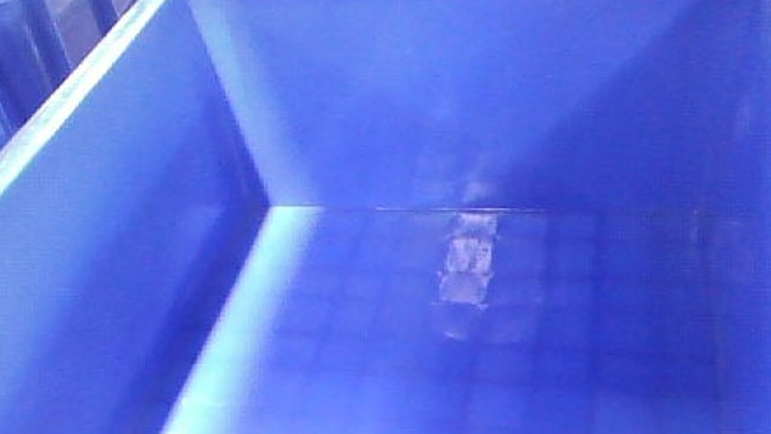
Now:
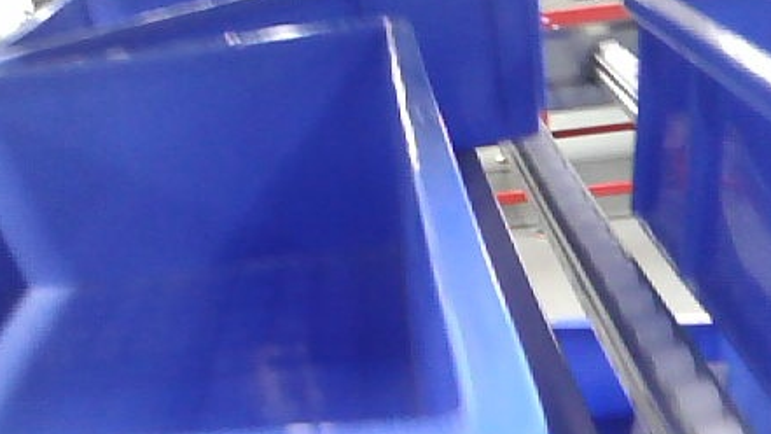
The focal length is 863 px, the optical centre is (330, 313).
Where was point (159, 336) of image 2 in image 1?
[416, 305]
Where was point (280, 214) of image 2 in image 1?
[568, 158]
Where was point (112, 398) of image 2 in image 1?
[365, 388]
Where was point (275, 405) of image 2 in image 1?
out of view
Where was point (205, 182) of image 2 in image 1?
[483, 115]
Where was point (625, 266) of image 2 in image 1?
out of view
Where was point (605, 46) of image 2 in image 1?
out of view
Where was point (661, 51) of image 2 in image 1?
out of view
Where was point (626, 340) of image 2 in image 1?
out of view
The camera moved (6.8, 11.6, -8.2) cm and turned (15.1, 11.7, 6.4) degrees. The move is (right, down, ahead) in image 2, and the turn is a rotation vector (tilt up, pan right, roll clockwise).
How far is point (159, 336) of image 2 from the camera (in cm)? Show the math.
Match in image 1: (416, 305)
Lens distortion: small
With the camera's turn undone = (416, 305) rotated by (-15.1, -11.7, -6.4) degrees = (250, 538)
Shift in y = 538 - 336 = 202 px
Pixels from centre = 538 - 313 = 225 px
Depth = (focal length * move down - pixels from centre * move ahead) / shift = (863 * 11.6 - 225 * (-8.2)) / 202 = (10010.8 - (-1845)) / 202 = 11855.8 / 202 = 58.7 cm
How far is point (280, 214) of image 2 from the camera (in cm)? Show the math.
Match in image 1: (568, 158)
Lens distortion: small
With the camera's turn undone = (568, 158) rotated by (-15.1, -11.7, -6.4) degrees = (378, 374)
Shift in y = 374 - 214 = 160 px
Pixels from centre = 374 - 313 = 61 px
Depth = (focal length * move down - pixels from centre * move ahead) / shift = (863 * 11.6 - 61 * (-8.2)) / 160 = (10010.8 - (-500.2)) / 160 = 10511 / 160 = 65.7 cm
